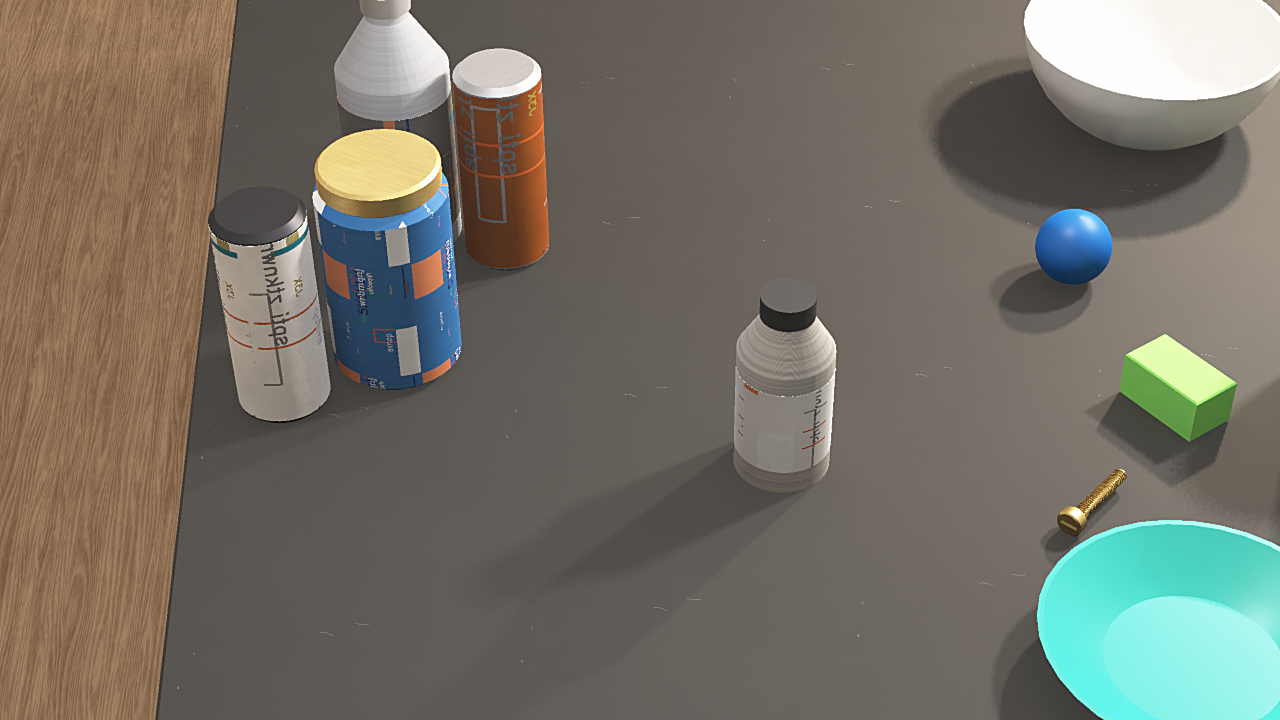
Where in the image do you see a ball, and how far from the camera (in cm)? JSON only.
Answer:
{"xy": [1073, 246], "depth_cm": 124.9}

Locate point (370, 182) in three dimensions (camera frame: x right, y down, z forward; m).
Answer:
(-0.148, -0.097, 1.130)

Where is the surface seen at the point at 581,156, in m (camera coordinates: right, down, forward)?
(-0.040, -0.138, 1.397)

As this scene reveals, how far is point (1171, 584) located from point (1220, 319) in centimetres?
24.2

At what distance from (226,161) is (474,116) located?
0.25 m

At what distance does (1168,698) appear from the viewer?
1.02 meters

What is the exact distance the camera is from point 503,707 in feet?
3.35

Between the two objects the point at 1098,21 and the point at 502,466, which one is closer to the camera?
the point at 502,466

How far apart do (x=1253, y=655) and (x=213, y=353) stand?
618 mm

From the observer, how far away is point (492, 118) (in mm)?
1222

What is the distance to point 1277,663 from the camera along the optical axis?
40.65 inches

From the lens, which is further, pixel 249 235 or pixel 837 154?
pixel 837 154

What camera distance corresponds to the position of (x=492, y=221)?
1270 mm

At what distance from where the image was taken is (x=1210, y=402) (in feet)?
3.79

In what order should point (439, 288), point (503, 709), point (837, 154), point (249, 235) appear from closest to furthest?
1. point (503, 709)
2. point (249, 235)
3. point (439, 288)
4. point (837, 154)

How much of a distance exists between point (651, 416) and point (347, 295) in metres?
0.19

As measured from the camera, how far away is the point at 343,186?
112.7cm

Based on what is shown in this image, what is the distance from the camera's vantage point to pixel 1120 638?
1.05m

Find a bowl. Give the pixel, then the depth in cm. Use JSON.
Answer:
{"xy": [1154, 65], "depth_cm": 145.7}
